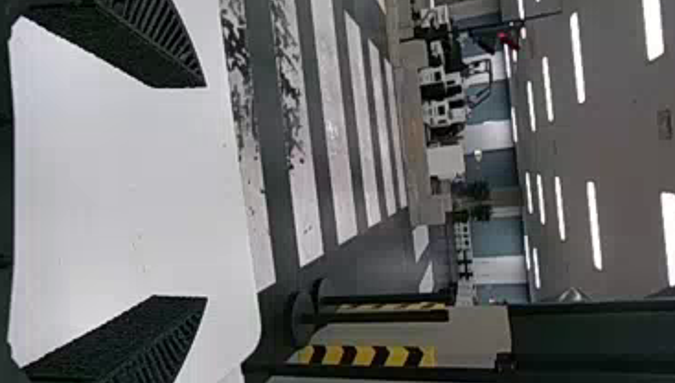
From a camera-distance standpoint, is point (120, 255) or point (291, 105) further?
point (291, 105)

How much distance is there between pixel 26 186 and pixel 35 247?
52 millimetres

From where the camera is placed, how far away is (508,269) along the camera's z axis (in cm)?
1327.7

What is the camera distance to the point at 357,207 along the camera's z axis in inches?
150.06

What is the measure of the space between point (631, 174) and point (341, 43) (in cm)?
331.7

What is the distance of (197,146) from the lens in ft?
1.798

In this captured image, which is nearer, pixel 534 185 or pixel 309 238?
pixel 309 238

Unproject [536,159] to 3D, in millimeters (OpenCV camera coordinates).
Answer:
(5039, -819, 9968)

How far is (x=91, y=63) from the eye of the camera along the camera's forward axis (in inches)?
16.12

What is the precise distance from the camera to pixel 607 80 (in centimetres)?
450.7

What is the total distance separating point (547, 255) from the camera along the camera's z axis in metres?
9.722

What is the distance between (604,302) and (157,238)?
1441mm

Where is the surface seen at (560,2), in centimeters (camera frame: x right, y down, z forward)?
(349.9, -297.1, 612.8)

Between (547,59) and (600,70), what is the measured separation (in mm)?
3112

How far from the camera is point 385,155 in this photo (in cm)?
515.6

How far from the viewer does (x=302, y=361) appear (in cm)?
235.9

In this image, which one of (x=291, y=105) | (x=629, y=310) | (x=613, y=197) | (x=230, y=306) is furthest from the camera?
(x=613, y=197)

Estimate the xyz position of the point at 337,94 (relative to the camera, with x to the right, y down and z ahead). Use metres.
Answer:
(0.001, -0.867, 3.580)

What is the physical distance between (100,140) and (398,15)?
7.157 metres

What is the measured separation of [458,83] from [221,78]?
31.445 ft

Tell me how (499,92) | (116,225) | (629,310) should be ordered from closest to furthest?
(116,225)
(629,310)
(499,92)

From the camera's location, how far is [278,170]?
2.378 meters

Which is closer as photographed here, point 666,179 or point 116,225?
point 116,225
